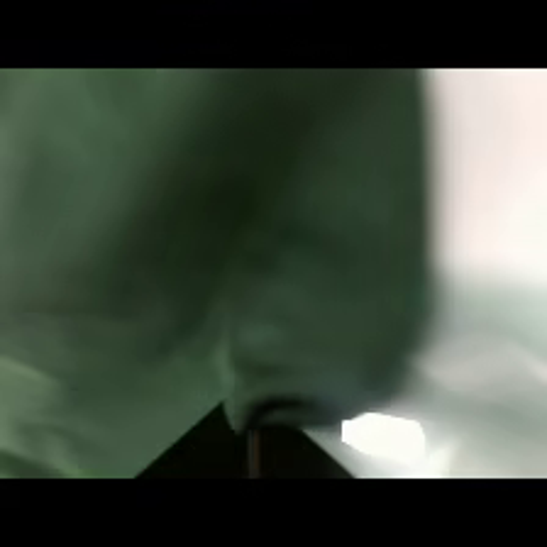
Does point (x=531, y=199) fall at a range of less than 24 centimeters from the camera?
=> Yes.
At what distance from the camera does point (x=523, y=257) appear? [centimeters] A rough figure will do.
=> Looks like 11 centimeters.
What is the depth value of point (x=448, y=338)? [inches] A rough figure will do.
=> 5 inches, roughly.
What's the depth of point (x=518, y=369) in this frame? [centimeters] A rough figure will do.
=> Somewhere near 13 centimeters.
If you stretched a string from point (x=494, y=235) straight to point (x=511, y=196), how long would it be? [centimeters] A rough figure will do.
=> They're about 1 centimeter apart.
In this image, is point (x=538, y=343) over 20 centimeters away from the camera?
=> No.
